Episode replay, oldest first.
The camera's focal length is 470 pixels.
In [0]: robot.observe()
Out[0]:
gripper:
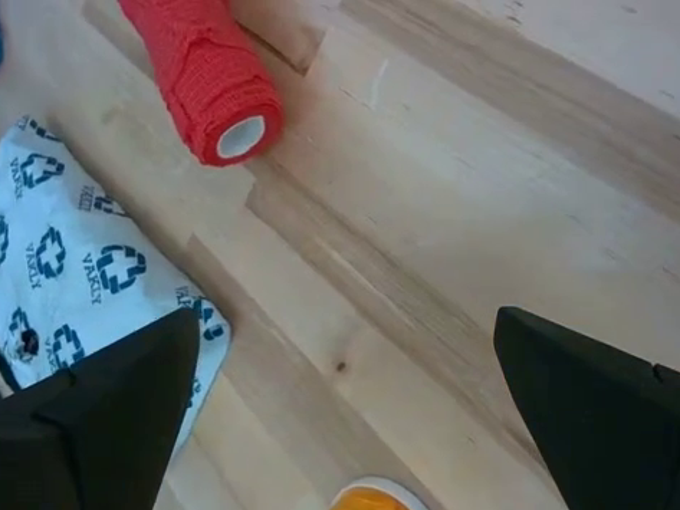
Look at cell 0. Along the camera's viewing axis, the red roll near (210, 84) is 0.149 meters out.
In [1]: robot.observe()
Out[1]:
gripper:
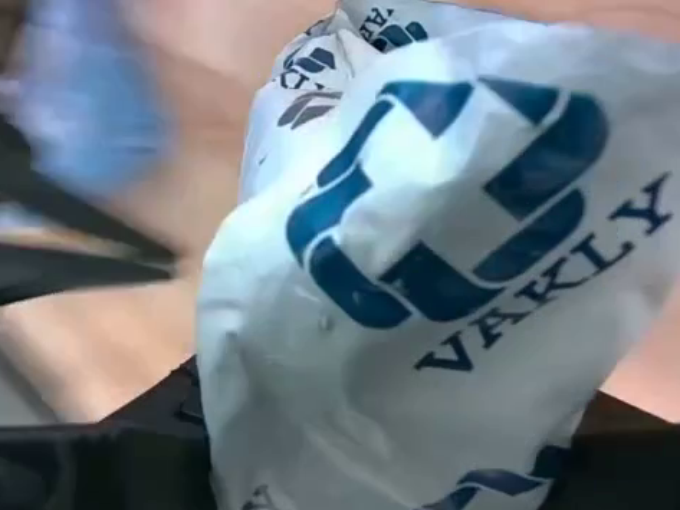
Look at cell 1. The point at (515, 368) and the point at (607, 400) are 0.015 meters apart.
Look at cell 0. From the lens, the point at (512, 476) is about 0.149 meters away.
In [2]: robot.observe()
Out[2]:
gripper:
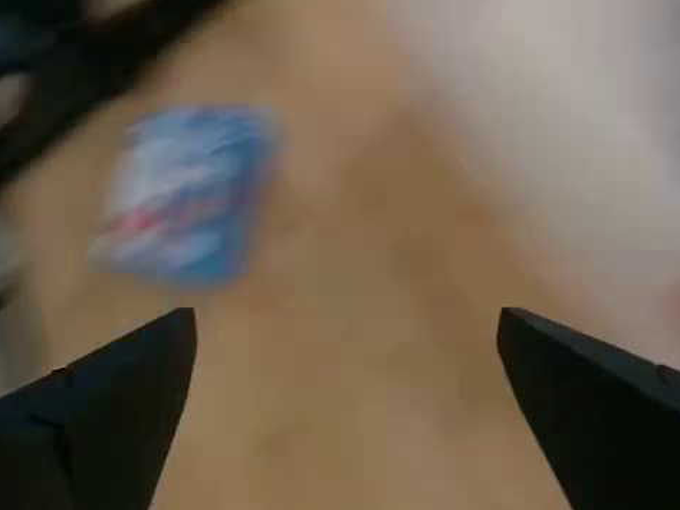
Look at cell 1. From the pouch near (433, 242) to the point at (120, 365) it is 0.286 meters.
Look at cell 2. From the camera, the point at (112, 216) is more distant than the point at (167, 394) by 0.382 meters.
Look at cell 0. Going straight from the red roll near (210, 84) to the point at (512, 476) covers 0.158 meters.
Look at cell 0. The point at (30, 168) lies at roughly 0.232 meters from the camera.
